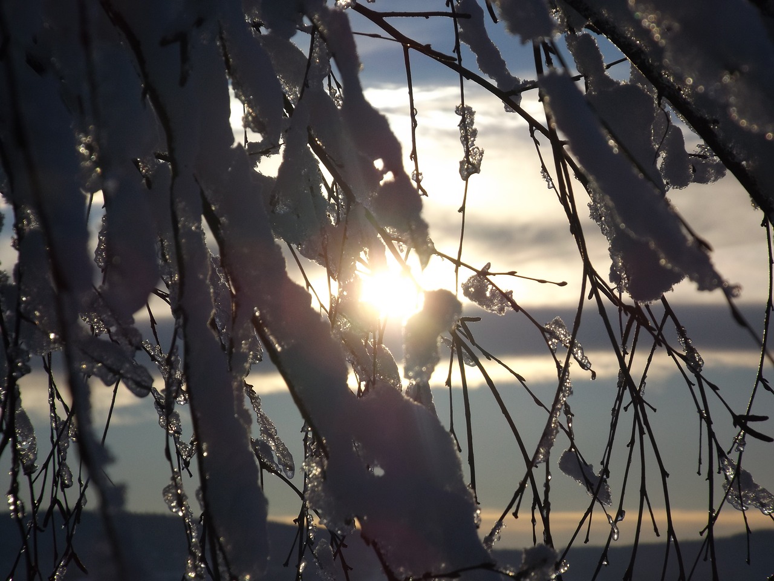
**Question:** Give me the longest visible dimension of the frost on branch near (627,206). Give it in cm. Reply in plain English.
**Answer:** The overall length of the frost on branch near (627,206) works out to 18.0 cm.

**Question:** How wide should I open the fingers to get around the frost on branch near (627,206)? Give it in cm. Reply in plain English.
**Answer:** The frost on branch near (627,206) has a width of 4.5 cm.

